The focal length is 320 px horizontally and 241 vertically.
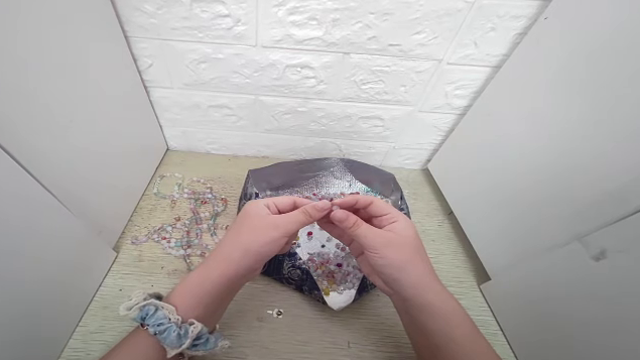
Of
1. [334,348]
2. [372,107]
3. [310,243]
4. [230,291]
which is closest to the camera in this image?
[230,291]

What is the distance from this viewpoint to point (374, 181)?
45.7cm

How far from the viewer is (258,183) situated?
0.419 m

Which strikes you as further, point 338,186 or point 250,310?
point 338,186

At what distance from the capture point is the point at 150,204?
0.380 meters

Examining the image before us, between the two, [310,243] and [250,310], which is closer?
[250,310]

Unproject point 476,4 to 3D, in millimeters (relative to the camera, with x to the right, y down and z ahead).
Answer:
(138, -209, 314)

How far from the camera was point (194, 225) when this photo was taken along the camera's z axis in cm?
36.4

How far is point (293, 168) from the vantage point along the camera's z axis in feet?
1.372

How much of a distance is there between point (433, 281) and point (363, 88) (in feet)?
0.919

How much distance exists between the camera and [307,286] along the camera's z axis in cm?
31.4

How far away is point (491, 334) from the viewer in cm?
33.3

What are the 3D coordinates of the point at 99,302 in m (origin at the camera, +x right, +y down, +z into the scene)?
(-0.212, 0.157, 0.282)

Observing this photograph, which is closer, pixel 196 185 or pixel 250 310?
pixel 250 310

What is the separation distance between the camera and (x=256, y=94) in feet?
1.287

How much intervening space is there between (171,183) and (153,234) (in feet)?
0.332

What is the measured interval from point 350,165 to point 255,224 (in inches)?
8.40

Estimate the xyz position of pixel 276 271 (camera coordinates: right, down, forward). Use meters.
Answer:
(-0.045, 0.124, 0.322)

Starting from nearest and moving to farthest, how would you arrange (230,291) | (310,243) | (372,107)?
(230,291), (310,243), (372,107)

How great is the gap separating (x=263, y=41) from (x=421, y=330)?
0.374 meters

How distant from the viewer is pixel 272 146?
47.7 cm

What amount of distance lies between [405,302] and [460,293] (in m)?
0.148

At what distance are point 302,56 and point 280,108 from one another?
8.8 cm
